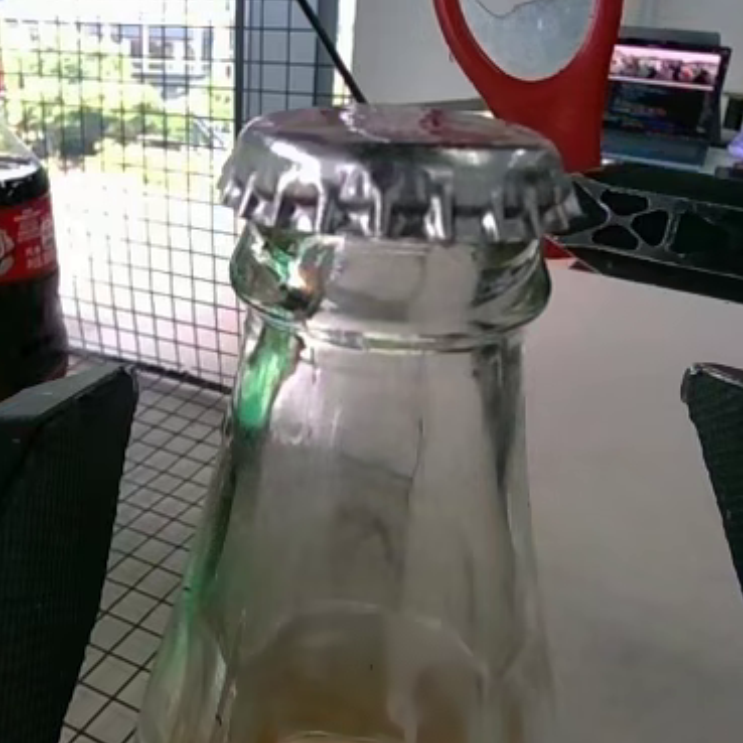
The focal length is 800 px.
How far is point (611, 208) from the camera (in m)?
0.166
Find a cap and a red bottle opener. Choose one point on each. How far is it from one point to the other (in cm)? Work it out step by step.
Cap: at (433, 198), depth ≈ 7.4 cm
Red bottle opener: at (528, 83), depth ≈ 16.3 cm
Difference in the image plane ≈ 4.9 cm
Depth difference = 16.3 - 7.4 = 8.9 cm
Straight-line distance = sqrt(difference in the image plane^2 + depth difference^2) = sqrt(4.9^2 + 8.9^2) = 10.2 cm
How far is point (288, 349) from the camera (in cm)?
8.4
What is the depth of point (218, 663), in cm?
9.2
